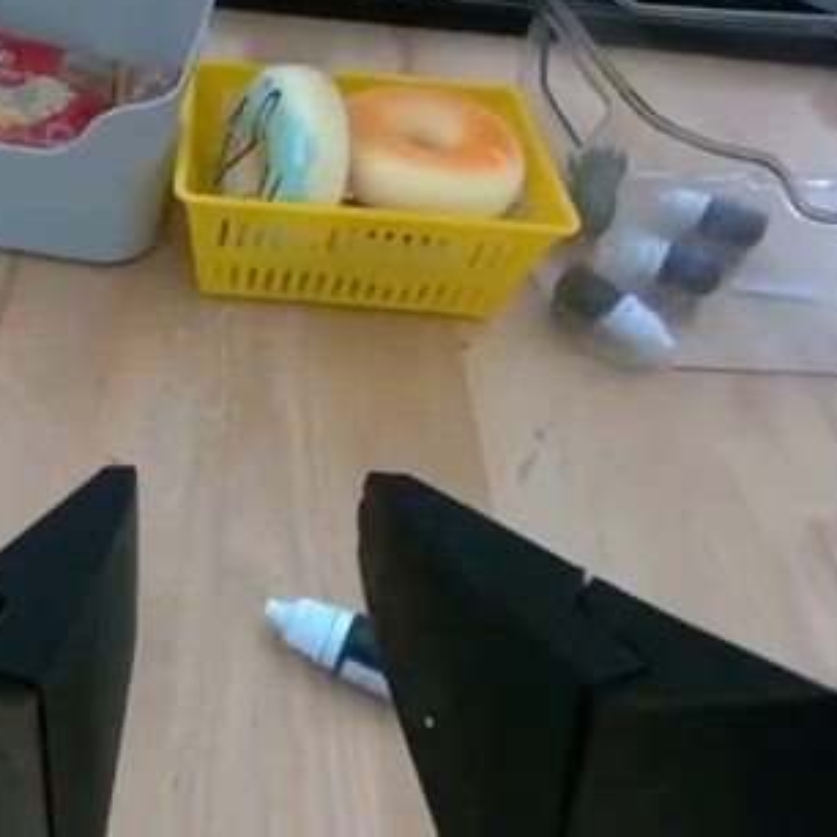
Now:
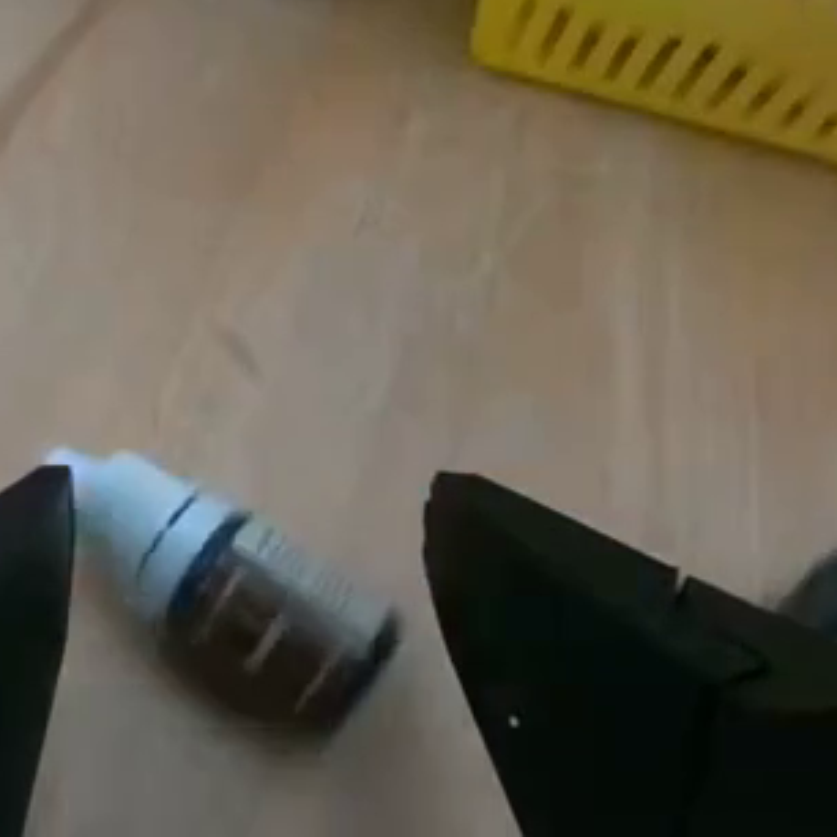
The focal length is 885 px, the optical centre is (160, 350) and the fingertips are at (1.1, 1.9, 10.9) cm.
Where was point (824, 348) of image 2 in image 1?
[382, 404]
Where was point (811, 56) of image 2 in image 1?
[348, 267]
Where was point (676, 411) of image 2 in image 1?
[319, 451]
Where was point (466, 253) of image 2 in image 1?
[215, 394]
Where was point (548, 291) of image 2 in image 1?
[255, 404]
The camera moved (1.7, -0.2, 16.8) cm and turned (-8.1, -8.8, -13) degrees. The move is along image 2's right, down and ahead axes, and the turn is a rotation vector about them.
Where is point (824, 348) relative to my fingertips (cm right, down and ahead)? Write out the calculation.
Same point in image 1: (382, 404)
Lens distortion: small
Corrected for the turn = (382, 404) rotated by (8.1, 8.8, 13) degrees = (527, 346)
Parallax in x = 527 - 824 = -297 px
Pixels from centre = 527 - 160 = 367 px
Depth = (focal length * move right - pixels from centre * move ahead) / parallax = (885 * 1.7 - 367 * 16.8) / (-297) = (1504.5 - 6165.6) / (-297) = -4661.1 / (-297) = 15.7 cm
Right of the camera = (x - centre x) * depth / focal length = (824 - 160) * 15.7 / 885 = 11.8 cm
Down from the camera = (y - centre y) * depth / focal length = (348 - 350) * 15.7 / 885 = 0.0 cm
From the fingertips = (right, down, depth) - fingertips = (11.8, 0.0, 15.7) - (1.1, 1.9, 10.9) = (10.7, -1.9, 4.8) cm
Between the fingers? no
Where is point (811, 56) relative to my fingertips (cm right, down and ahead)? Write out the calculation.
Same point in image 1: (348, 267)
Lens distortion: small
Corrected for the turn = (348, 267) rotated by (8.1, 8.8, 13) degrees = (531, 196)
Parallax in x = 531 - 811 = -280 px
Pixels from centre = 531 - 160 = 371 px
Depth = (focal length * move right - pixels from centre * move ahead) / parallax = (885 * 1.7 - 371 * 16.8) / (-280) = (1504.5 - 6232.8) / (-280) = -4728.3 / (-280) = 16.9 cm
Right of the camera ≈ 12.6 cm
Down from the camera ≈ -5.7 cm
From the fingertips = (right, down, depth) - fingertips = (12.6, -5.7, 16.9) - (1.1, 1.9, 10.9) = (11.5, -7.6, 6.0) cm
Between the fingers? no
